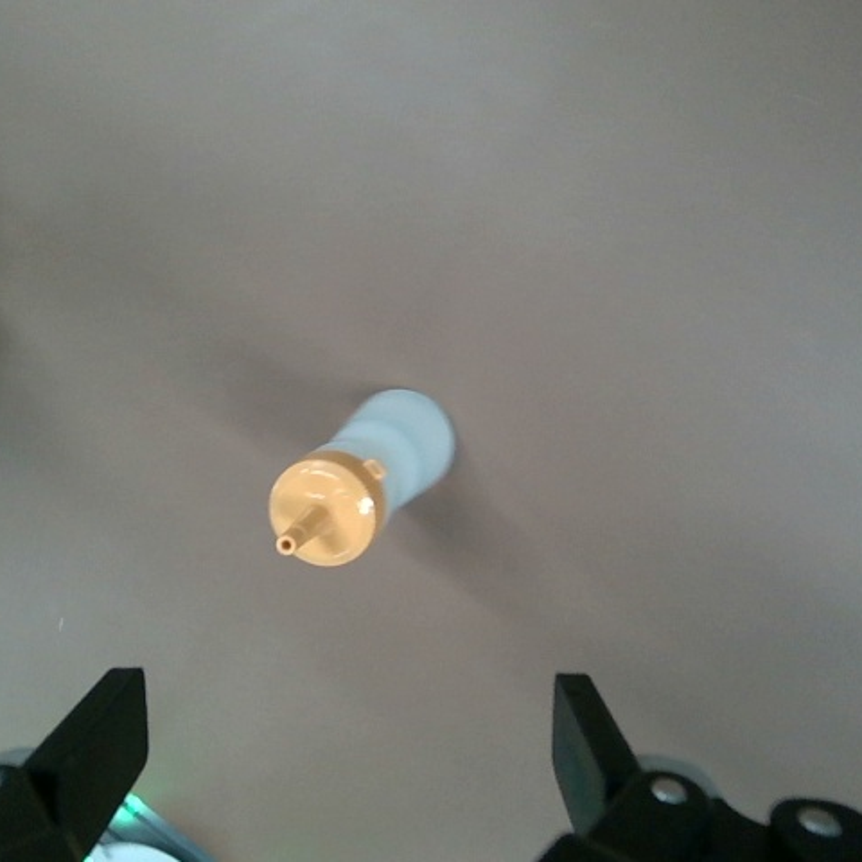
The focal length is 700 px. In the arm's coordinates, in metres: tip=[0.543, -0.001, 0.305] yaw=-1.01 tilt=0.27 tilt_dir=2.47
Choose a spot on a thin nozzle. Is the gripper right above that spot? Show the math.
Thin nozzle: pixel (311, 521)
Where the gripper would land: (496, 432)
Offset right in the image ~ -0.065 m
Offset up in the image ~ -0.010 m
Image right, in the arm's axes = (cos(yaw), sin(yaw)) = (cos(-1.01), sin(-1.01)) = (0.532, -0.847)
Image up, in the arm's axes = (-sin(yaw), cos(yaw)) = (0.847, 0.532)
Move = offset right * image right + offset up * image up = -0.065 * (0.532, -0.847) + (-0.010) * (0.847, 0.532) = (-0.043, 0.050) m
Goal = tip + move = (0.543, -0.001) + (-0.043, 0.050) = (0.500, 0.049) m
Distance to move = sqrt((-0.043)**2 + 0.050**2) = 0.066 m
Lined up (within 0.02 m)? 0.066 >= 0.02, so no
